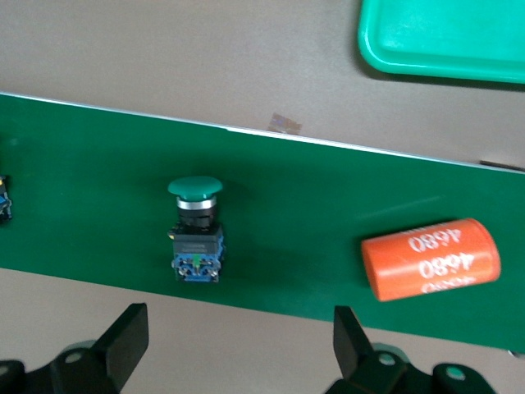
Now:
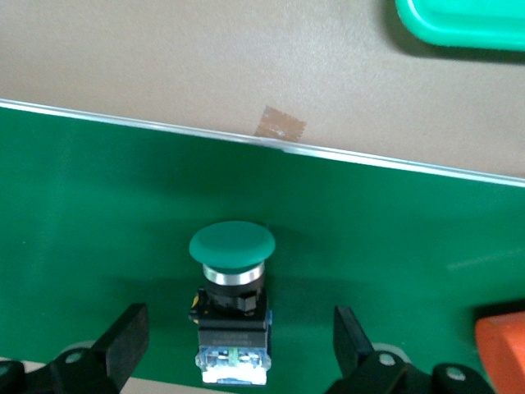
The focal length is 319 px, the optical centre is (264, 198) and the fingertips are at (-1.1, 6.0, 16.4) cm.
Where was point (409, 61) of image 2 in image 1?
[373, 82]
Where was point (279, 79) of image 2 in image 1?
[283, 94]
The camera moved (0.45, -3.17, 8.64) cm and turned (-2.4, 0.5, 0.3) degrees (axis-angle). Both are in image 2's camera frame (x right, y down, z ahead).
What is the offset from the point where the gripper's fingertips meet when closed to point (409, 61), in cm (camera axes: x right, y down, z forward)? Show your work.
Same point in image 1: (373, 82)
Lens distortion: small
Without the rotation = (373, 82) rotated by (2.4, -0.5, -0.3) degrees = (371, 66)
Disparity in x = 371 − 409 = -38 px
Pixels from centre = 371 − 264 = 107 px
Depth = (focal length × move right − pixels from centre × move ahead) ÷ disparity = (319 × 0.45 − 107 × 8.64) ÷ (-38) = (143.55 − 924.48) ÷ (-38) = -780.93 ÷ (-38) = 20.6 cm
Right of the camera = (x − centre x) × depth ÷ focal length = (409 − 264) × 20.6 ÷ 319 = 9.4 cm
Down from the camera = (y − centre y) × depth ÷ focal length = (61 − 198) × 20.6 ÷ 319 = -8.8 cm
Offset = (right, down, depth) − fingertips = (9.4, -8.8, 20.6) − (-1.1, 6.0, 16.4) = (10.5, -14.8, 4.2) cm
Between the fingers? no
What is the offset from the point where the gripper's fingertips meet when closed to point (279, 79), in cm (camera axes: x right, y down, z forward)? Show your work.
Same point in image 1: (283, 94)
Lens distortion: small
Without the rotation = (283, 94) rotated by (2.4, -0.5, -0.3) degrees = (280, 79)
Disparity in x = 280 − 279 = 1 px, too small to triangulate
Estimated depth ≈ 20.4 cm
Right of the camera = (x − centre x) × depth ÷ focal length = (279 − 264) × 20.4 ÷ 319 = 1.0 cm
Down from the camera = (y − centre y) × depth ÷ focal length = (79 − 198) × 20.4 ÷ 319 = -7.6 cm
Offset = (right, down, depth) − fingertips = (1.0, -7.6, 20.4) − (-1.1, 6.0, 16.4) = (2.1, -13.6, 4.0) cm
Between the fingers? no
